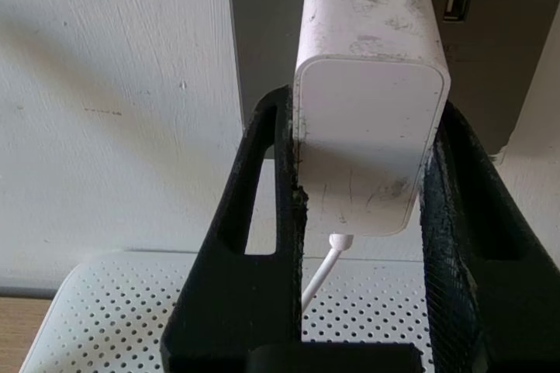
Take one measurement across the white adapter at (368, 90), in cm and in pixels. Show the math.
Physical size ~ 3.0 cm
Endpoints: (293, 84), (446, 98)
Apparent size = sqrt((446 - 293)**2 + (98 - 84)**2) = 154 px
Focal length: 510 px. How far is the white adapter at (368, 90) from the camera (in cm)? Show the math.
Distance from the camera = focal length * physical size / apparent size = 510 * 3.0 / 154 = 9.9 cm
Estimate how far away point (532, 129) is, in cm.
16.1
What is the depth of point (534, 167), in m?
0.170
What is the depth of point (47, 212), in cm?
20.5
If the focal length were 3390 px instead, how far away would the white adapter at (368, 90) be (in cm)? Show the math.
Distance from the camera = focal length * physical size / apparent size = 3390 * 3.0 / 154 = 66.0 cm
